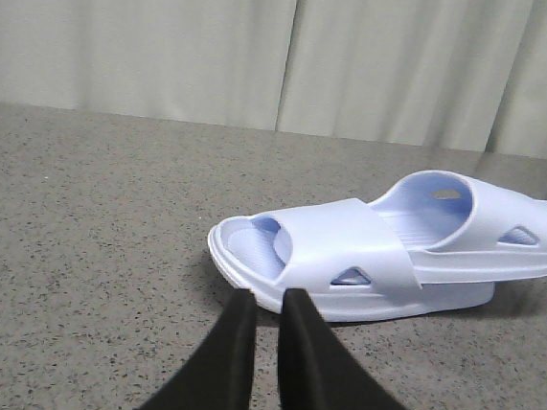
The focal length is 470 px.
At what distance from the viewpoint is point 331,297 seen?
299 millimetres

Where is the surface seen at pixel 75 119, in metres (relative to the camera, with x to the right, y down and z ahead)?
(-0.228, -0.099, 0.541)

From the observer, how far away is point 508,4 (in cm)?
68.9

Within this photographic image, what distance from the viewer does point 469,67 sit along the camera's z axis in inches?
28.90

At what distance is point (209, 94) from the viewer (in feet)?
2.011

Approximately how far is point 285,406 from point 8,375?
0.629 feet

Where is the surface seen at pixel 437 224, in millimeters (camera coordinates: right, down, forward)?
(131, 16, 380)

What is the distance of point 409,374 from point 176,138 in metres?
0.375

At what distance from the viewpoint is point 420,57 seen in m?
0.689

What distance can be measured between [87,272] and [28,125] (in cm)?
26.3

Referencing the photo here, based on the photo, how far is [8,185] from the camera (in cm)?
38.5

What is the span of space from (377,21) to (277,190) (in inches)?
12.35

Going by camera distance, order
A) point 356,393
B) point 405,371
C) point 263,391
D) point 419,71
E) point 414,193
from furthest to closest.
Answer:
point 419,71 → point 414,193 → point 405,371 → point 263,391 → point 356,393

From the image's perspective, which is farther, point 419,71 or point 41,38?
point 419,71

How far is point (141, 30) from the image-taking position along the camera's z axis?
55.4 centimetres

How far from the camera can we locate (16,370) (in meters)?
0.237

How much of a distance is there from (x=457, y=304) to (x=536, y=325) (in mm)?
76

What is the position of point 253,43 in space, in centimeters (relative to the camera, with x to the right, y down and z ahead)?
(-2.6, -20.6, 59.6)

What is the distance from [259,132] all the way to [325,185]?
0.159m

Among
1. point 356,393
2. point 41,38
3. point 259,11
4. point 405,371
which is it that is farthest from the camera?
point 259,11

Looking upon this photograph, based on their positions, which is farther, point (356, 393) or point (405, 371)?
point (405, 371)

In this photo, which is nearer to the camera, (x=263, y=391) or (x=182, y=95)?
(x=263, y=391)

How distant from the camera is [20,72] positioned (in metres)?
0.530
